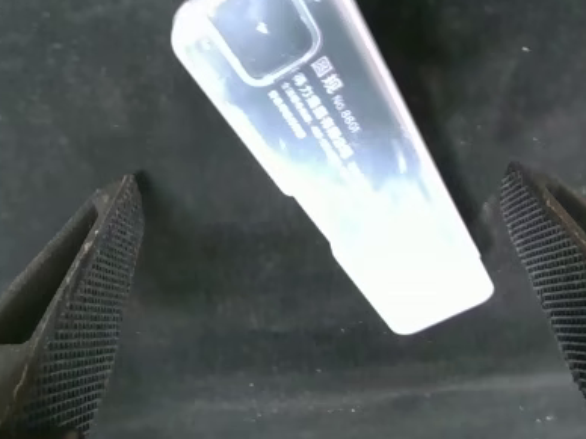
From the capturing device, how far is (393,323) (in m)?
0.15

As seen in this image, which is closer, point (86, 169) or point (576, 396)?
point (86, 169)

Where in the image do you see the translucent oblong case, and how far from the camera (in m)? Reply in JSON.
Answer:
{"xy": [330, 144], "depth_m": 0.112}

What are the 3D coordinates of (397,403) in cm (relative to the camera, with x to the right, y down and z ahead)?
(4.2, 7.4, 20.1)

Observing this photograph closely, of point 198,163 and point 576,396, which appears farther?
point 576,396

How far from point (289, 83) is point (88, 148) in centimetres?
5.3

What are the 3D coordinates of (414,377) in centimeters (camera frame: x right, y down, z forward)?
(4.7, 6.1, 19.1)

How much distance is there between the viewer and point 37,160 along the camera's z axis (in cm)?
11.8

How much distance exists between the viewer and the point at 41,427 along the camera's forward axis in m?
0.07

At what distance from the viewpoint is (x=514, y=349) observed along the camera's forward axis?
190 millimetres

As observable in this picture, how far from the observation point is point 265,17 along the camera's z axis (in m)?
0.09

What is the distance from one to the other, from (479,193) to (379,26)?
0.193 feet

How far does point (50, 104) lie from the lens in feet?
0.36

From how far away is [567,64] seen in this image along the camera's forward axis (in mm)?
120

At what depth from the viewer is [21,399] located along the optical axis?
6.6 cm

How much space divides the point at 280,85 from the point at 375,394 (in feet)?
0.45

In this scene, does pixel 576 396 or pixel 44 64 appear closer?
pixel 44 64

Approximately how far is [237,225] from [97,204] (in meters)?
0.04
